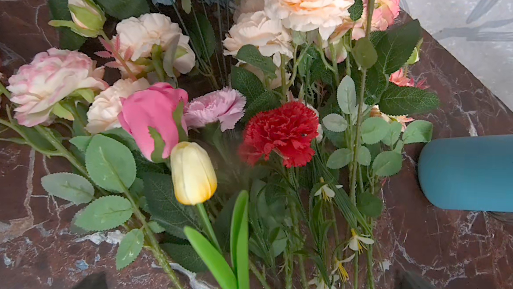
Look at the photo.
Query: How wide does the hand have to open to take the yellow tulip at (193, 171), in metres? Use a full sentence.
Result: Measured across, the yellow tulip at (193, 171) comes to 0.031 m.
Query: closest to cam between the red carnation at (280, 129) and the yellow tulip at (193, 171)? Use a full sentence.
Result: Comparing the red carnation at (280, 129) and the yellow tulip at (193, 171), the smaller distance from the camera belongs to the yellow tulip.
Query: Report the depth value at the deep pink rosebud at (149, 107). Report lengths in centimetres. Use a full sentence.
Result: From the viewpoint of this photo, the deep pink rosebud at (149, 107) is 23.0 cm away.
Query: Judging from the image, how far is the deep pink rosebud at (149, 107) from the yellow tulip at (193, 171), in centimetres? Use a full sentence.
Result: The Euclidean distance from the deep pink rosebud at (149, 107) to the yellow tulip at (193, 171) measures 6.1 cm.
